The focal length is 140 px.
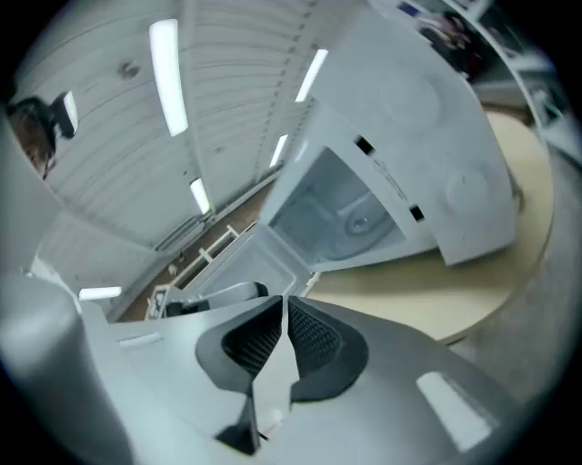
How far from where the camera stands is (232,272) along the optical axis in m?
0.350

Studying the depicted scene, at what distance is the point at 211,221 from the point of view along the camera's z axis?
414.0 cm

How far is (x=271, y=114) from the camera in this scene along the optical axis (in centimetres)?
279.3

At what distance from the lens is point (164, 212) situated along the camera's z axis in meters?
2.475

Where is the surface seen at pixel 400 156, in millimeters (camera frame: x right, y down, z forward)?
(111, -74, 105)

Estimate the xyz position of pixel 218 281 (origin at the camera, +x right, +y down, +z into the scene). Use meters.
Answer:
(-0.188, 0.136, 0.330)

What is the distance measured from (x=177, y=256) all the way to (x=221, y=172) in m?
2.938

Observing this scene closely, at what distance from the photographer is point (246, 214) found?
4.825m

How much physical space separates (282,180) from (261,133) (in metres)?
3.908

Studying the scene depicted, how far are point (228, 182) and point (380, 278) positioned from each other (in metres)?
4.514

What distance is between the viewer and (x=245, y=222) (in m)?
4.744

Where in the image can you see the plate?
[358,218]

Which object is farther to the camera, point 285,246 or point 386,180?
point 285,246

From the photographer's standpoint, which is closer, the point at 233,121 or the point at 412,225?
the point at 412,225

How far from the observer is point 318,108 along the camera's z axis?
0.415 ft

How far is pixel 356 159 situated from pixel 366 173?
22 millimetres

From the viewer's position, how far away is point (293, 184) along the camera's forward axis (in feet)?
0.865

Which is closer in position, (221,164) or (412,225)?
(412,225)
